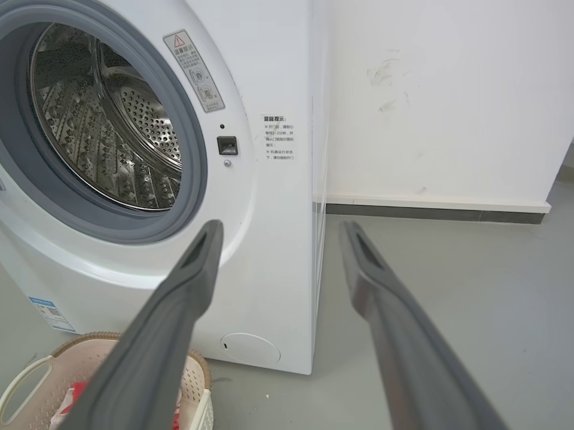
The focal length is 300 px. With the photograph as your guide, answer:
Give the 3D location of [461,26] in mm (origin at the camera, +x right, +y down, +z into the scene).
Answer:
(421, -454, 697)

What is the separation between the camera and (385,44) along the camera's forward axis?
0.749 meters

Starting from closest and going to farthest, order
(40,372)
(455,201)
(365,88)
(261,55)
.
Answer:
(261,55)
(40,372)
(365,88)
(455,201)

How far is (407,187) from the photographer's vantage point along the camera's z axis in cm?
96.0

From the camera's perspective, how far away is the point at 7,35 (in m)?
0.315

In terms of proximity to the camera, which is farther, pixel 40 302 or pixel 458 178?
pixel 458 178

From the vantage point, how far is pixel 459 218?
98.3cm

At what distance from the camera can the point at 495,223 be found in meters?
0.968

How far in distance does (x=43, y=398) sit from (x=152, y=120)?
632 mm

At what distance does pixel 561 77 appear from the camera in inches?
28.09

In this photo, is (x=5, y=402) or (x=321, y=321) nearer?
(x=5, y=402)

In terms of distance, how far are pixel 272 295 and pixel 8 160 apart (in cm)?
45.3

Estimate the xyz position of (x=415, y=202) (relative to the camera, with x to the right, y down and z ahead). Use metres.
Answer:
(0.418, -0.041, 0.968)

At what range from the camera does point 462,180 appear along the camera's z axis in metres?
0.911

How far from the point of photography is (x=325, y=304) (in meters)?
0.744

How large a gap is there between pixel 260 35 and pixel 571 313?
896 mm

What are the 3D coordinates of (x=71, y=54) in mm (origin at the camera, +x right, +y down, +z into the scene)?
(-446, -334, 572)

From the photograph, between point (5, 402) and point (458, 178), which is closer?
point (5, 402)

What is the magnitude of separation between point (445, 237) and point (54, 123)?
107.8 centimetres

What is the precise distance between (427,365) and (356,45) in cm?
85.6

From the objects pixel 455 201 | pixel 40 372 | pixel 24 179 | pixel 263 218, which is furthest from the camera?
pixel 455 201

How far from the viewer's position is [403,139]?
34.50 inches

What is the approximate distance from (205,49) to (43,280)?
56.1 centimetres
